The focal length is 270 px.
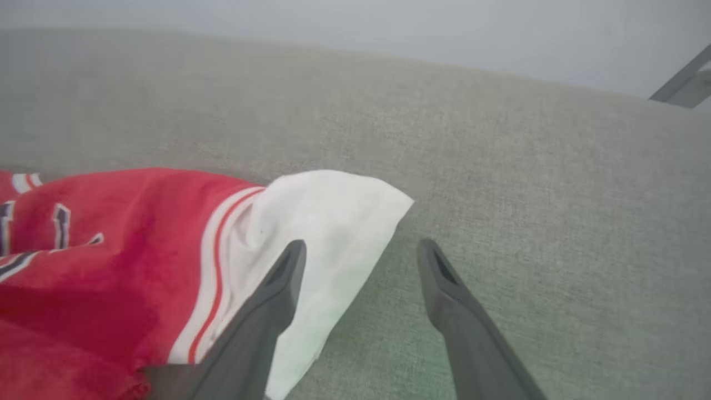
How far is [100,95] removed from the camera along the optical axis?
25.5 centimetres

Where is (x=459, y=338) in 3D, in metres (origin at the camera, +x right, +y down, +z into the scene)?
(0.027, 0.036, 0.071)

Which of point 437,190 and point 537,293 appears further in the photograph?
point 437,190

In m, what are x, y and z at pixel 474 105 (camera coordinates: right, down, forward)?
(0.090, -0.071, 0.208)

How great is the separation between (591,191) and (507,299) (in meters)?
0.09

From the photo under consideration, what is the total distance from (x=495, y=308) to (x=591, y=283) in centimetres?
5.5

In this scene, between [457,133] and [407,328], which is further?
[457,133]

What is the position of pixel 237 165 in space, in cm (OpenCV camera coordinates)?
(-8.4, -2.3, 19.6)

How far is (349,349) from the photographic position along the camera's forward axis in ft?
0.47

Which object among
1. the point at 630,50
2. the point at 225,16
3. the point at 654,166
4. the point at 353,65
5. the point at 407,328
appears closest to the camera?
the point at 407,328

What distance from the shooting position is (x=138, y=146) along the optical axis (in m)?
0.22

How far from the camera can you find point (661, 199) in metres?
0.16

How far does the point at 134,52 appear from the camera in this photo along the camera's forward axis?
282 millimetres

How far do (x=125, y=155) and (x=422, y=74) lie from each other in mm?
249

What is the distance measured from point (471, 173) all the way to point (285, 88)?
0.534ft

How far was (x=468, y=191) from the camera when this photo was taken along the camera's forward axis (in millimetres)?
174

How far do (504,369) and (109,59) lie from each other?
1.360 feet

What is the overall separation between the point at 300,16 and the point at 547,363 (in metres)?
0.42

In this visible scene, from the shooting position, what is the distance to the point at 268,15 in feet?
1.20

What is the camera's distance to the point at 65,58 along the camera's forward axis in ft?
0.98

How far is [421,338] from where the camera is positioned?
14.2 centimetres

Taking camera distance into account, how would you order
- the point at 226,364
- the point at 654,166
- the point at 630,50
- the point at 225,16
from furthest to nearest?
the point at 225,16 > the point at 630,50 > the point at 654,166 > the point at 226,364
